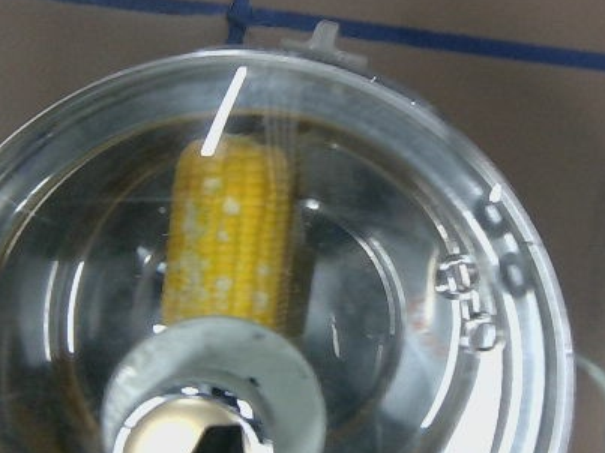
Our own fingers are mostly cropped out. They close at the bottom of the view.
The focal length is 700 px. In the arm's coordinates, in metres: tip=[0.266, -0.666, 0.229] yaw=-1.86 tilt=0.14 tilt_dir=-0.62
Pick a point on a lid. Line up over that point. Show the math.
Lid: at (251, 239)
Where the gripper would land: (407, 307)
Gap right in the picture ~ -0.067 m
Gap up in the picture ~ 0.040 m
Picture right, in the arm's axes = (cos(yaw), sin(yaw)) = (cos(-1.86), sin(-1.86)) = (-0.285, -0.958)
Picture up, in the arm's axes = (-sin(yaw), cos(yaw)) = (0.958, -0.285)
Move = gap right * picture right + gap up * picture up = -0.067 * (-0.285, -0.958) + 0.040 * (0.958, -0.285) = (0.057, 0.053) m
Target = tip + move = (0.266, -0.666) + (0.057, 0.053) = (0.323, -0.613) m
Length of the move = sqrt(0.057**2 + 0.053**2) = 0.078 m
Lined up to begin with (within 0.02 m)? 0.078 >= 0.02, so no
